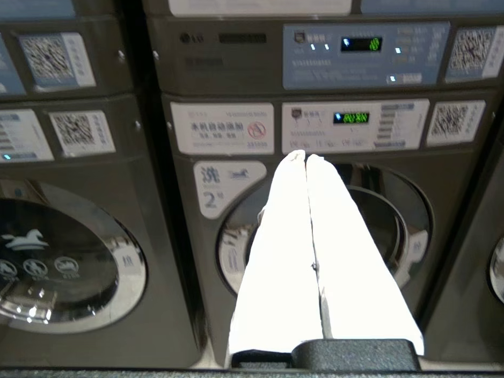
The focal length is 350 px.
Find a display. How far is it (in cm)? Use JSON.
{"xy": [369, 44], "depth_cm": 57.2}
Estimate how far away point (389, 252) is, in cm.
88.5
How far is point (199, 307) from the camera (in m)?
1.101
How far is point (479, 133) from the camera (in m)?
0.703
